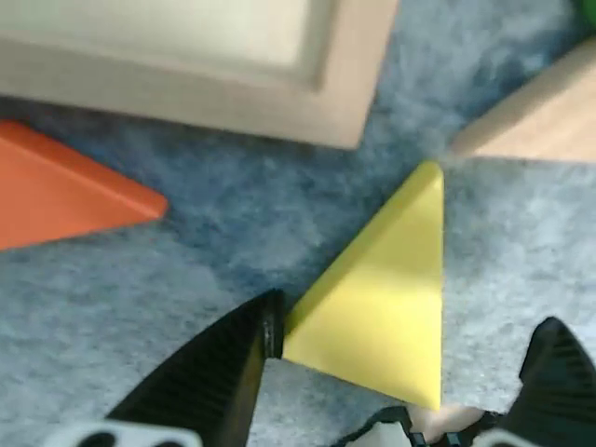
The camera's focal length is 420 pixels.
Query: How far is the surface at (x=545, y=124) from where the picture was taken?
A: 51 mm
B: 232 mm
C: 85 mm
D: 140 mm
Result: C
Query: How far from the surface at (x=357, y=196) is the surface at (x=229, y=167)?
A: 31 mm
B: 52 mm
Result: A
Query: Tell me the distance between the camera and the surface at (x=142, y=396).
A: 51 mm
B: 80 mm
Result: B
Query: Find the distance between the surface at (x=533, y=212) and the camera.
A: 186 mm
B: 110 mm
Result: B
